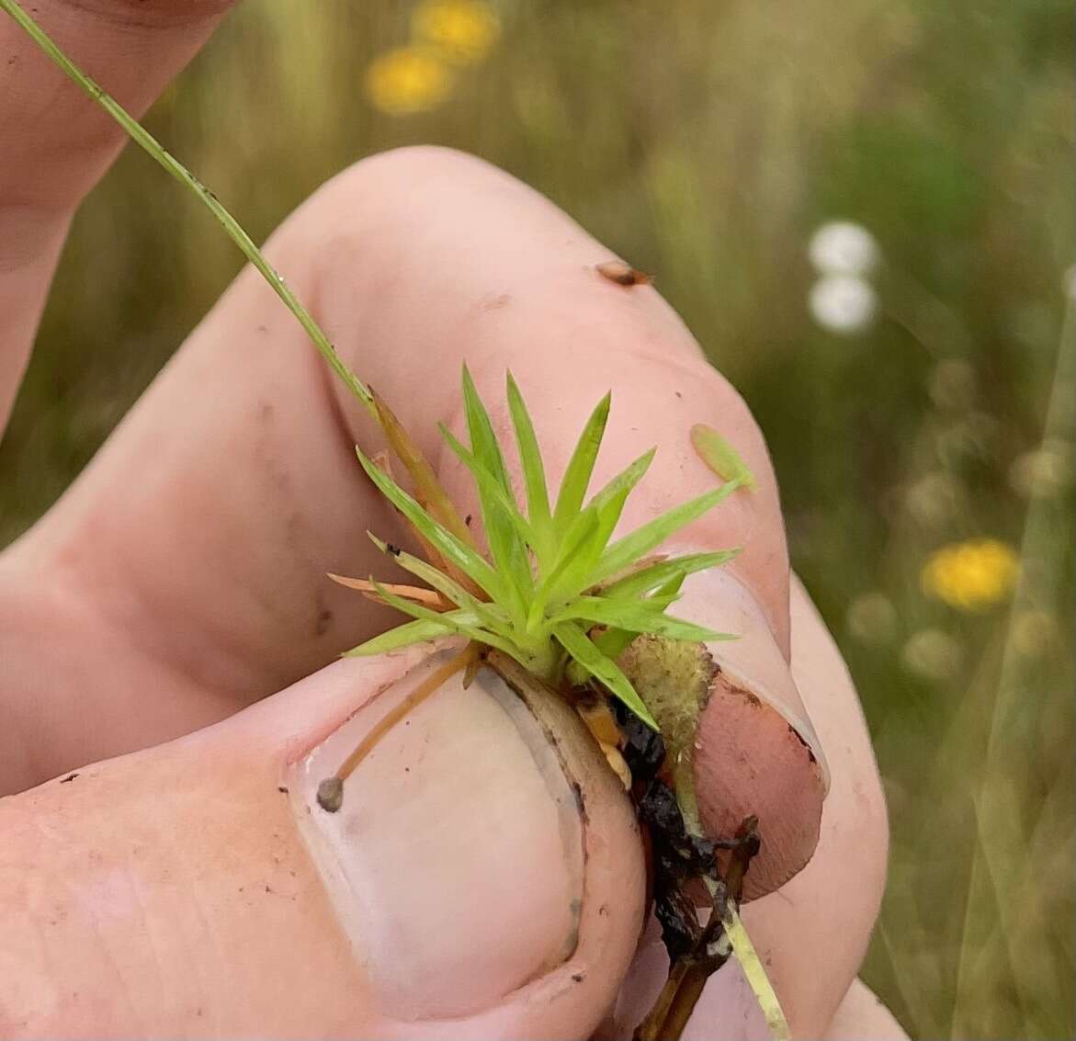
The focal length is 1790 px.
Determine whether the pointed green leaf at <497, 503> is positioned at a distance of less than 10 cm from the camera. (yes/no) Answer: yes
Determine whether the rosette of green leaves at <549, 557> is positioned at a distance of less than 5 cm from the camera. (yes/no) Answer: no
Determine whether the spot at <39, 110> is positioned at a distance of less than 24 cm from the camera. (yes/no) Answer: yes
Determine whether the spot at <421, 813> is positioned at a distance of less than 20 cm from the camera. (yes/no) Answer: yes
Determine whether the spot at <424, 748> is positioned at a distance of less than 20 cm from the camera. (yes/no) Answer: yes
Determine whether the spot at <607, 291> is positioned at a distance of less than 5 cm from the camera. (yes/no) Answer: no
